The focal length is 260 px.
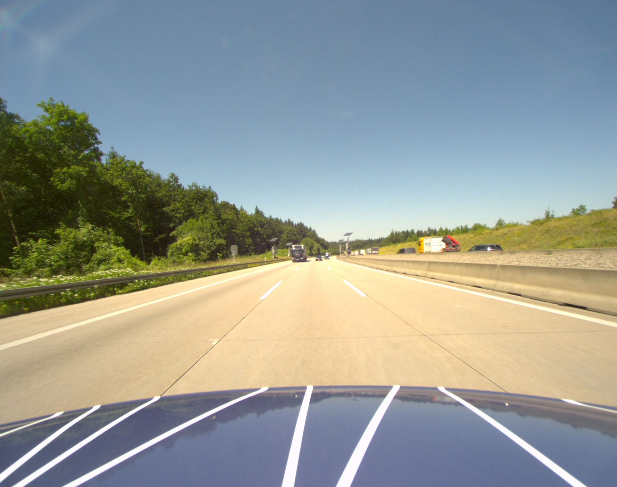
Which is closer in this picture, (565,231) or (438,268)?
(438,268)

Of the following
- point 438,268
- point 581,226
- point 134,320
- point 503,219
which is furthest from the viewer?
point 503,219

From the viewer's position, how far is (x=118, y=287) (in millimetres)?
11694

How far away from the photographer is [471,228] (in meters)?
63.0

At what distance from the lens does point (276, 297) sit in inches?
399

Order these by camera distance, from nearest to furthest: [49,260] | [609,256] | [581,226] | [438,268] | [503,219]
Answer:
[609,256] → [438,268] → [49,260] → [581,226] → [503,219]

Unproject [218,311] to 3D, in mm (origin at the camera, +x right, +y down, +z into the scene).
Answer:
(-2796, 2115, 7820)

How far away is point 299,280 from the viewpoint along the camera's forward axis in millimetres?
16791

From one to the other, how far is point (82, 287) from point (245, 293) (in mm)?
6161

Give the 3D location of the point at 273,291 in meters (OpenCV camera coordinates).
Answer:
(-1.69, 2.33, 12.21)

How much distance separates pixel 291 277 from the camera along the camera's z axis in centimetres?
1910

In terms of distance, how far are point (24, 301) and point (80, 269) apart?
11.7m

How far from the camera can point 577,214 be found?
41324 millimetres

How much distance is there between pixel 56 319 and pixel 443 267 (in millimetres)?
15781

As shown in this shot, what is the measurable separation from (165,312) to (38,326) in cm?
288

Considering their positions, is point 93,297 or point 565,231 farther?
point 565,231

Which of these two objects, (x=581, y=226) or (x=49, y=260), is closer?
(x=49, y=260)

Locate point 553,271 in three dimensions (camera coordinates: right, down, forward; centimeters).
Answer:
(832, 96, 855)

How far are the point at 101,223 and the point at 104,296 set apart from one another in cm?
3664

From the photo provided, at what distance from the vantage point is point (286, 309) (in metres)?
7.75

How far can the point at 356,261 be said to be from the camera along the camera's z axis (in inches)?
1684

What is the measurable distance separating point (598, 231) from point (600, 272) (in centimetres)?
3487

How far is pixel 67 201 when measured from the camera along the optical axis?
31888mm
